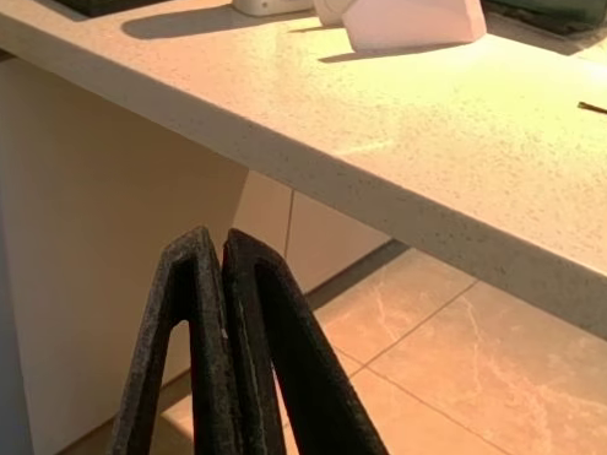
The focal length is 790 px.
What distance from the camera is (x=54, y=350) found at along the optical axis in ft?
3.80

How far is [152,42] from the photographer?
75.2cm

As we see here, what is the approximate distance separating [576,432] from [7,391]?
3.560 feet

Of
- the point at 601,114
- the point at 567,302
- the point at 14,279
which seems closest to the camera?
the point at 567,302

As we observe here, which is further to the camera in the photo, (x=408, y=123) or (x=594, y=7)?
(x=594, y=7)

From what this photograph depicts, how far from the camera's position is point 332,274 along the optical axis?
5.736 ft

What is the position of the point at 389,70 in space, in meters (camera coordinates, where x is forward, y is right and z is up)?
(0.731, 0.070, 0.136)

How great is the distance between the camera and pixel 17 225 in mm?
999

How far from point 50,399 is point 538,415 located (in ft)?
3.06

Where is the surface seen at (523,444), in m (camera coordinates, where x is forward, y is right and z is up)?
(1.537, 0.393, -0.400)

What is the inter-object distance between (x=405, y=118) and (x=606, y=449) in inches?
44.63

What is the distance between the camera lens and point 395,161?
59.2 centimetres

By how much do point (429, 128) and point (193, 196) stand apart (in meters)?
0.68

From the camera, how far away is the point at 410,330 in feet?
5.74

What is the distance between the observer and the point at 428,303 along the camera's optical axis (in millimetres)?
1831

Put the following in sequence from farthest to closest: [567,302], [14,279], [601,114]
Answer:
1. [14,279]
2. [601,114]
3. [567,302]

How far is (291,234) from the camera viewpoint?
1.53m

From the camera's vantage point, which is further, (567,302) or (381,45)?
(381,45)

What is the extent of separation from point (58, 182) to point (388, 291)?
98.5 cm

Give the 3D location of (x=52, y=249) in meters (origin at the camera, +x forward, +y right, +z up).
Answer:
(1.064, -0.347, -0.029)

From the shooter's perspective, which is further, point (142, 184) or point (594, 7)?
point (142, 184)

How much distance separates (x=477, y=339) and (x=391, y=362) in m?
0.21

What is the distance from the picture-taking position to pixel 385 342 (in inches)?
67.51
